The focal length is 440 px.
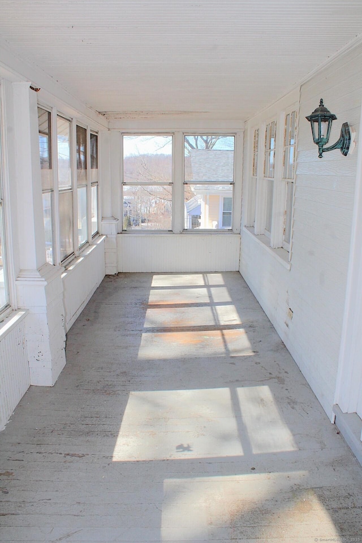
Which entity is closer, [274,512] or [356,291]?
[274,512]

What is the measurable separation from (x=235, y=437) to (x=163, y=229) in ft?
18.0

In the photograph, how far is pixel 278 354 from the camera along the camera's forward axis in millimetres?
4566

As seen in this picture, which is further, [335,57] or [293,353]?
[293,353]

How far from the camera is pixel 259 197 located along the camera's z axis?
264 inches

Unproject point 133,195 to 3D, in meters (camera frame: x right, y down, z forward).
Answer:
(-0.86, -1.38, 8.05)

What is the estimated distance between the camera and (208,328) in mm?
5332

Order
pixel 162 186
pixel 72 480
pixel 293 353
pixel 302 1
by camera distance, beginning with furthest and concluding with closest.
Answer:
pixel 162 186 > pixel 293 353 > pixel 72 480 > pixel 302 1

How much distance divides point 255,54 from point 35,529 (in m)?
3.45

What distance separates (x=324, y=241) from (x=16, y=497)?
2.84 metres

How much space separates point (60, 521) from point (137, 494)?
456 mm

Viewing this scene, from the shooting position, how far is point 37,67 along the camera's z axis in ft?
12.2

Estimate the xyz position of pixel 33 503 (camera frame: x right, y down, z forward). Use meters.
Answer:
(-0.85, 1.34, 2.54)

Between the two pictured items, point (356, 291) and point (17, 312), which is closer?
point (356, 291)

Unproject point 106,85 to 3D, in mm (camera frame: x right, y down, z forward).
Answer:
(-773, -1937, 4578)

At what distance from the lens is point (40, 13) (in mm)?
2451

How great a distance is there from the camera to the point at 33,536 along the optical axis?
232cm

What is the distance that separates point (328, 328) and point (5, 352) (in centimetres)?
248

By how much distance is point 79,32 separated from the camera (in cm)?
282

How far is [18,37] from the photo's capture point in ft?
9.52

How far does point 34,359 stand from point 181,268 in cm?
467

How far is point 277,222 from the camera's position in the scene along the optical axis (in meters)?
5.44

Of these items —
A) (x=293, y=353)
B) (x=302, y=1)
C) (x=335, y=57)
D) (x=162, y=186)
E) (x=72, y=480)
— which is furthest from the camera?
(x=162, y=186)
